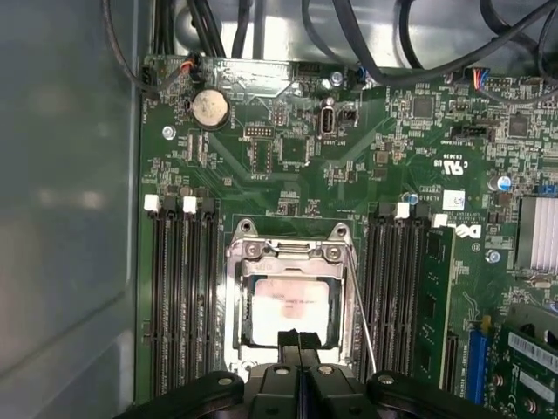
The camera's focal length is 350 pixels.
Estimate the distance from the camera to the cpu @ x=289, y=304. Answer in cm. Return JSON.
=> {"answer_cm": 20.0}
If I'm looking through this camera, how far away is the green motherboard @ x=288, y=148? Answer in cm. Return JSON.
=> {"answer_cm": 20.2}
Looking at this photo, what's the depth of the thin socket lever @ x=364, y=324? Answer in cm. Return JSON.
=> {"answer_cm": 20.5}
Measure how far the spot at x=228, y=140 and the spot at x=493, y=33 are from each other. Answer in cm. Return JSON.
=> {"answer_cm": 17.9}
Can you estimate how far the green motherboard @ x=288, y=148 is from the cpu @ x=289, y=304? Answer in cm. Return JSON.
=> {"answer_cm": 9.0}
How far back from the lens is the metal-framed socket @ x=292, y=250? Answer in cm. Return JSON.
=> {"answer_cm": 20.0}
